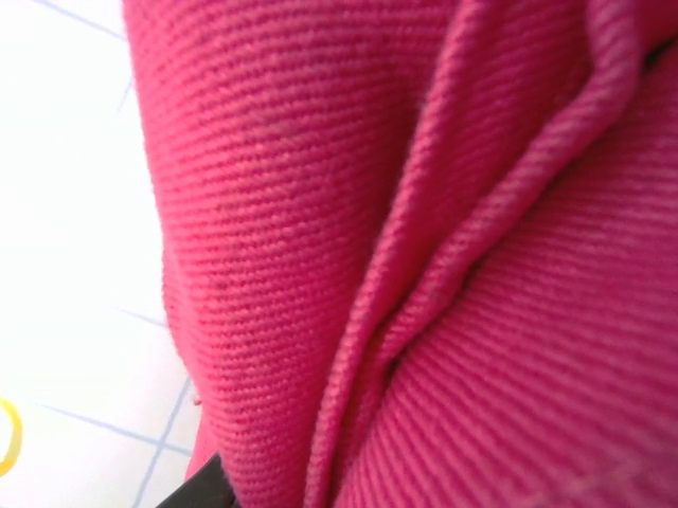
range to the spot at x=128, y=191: 23.8 centimetres
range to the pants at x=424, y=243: 5.7 centimetres
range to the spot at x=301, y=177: 4.9 centimetres
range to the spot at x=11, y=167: 22.9 centimetres
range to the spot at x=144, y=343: 24.8 centimetres
